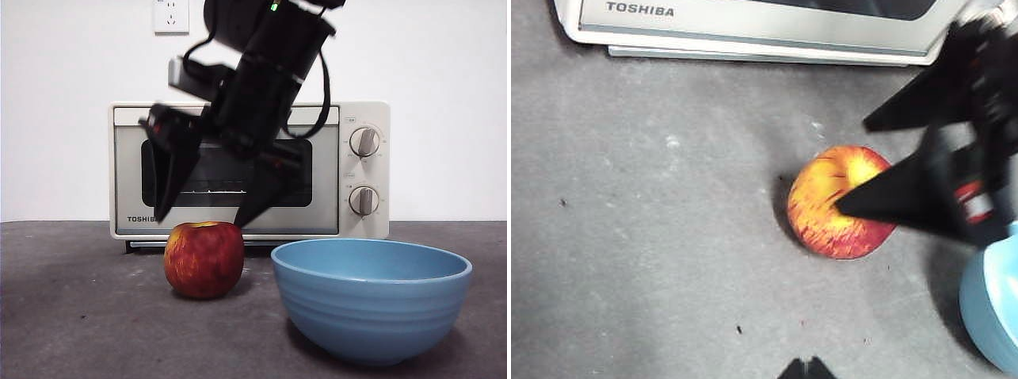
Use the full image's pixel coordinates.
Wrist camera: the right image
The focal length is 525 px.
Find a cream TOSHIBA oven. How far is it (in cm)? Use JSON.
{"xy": [765, 14], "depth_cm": 36.9}
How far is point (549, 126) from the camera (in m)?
0.326
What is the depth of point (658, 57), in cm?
39.1
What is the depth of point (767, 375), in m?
0.315
